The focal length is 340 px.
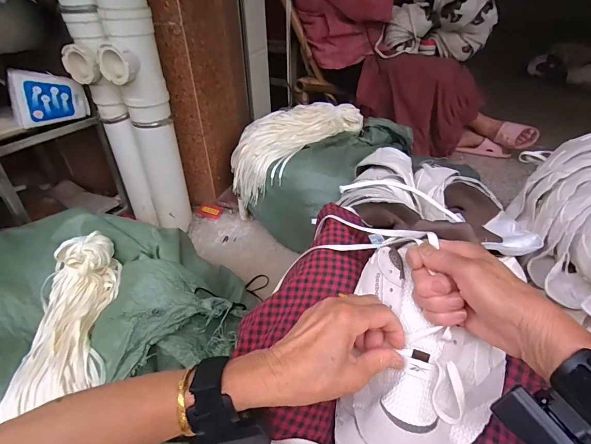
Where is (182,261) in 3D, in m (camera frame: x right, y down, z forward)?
(-0.237, 0.083, 0.707)

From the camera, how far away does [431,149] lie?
1.283 metres

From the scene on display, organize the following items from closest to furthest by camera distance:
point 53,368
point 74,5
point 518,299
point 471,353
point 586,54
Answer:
point 518,299, point 471,353, point 53,368, point 74,5, point 586,54

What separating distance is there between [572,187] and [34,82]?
1247 mm

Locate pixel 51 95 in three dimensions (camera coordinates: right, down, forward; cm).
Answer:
(-66.1, -34.1, 91.6)

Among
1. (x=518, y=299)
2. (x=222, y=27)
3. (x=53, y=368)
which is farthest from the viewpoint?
(x=222, y=27)

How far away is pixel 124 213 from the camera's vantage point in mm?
1216

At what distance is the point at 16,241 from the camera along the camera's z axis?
0.766 meters

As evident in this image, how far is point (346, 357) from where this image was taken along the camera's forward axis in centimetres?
28.4

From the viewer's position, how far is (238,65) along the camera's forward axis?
112.1 centimetres

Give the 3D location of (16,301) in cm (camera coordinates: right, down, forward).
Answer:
(-58.5, 16.7, 70.8)

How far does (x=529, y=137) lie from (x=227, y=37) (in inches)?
44.33

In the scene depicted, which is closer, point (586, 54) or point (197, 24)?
point (197, 24)

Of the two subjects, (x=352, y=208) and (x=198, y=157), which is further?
(x=198, y=157)

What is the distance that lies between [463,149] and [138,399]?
4.882 feet

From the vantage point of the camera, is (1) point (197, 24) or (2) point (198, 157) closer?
(1) point (197, 24)

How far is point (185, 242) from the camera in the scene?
2.608 ft

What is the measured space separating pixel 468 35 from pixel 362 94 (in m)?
0.407

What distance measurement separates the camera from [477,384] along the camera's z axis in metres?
0.314

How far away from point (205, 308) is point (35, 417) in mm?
354

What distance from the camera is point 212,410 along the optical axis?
0.863 feet

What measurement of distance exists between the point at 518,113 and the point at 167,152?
2066 millimetres

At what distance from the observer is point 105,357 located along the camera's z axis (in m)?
0.578
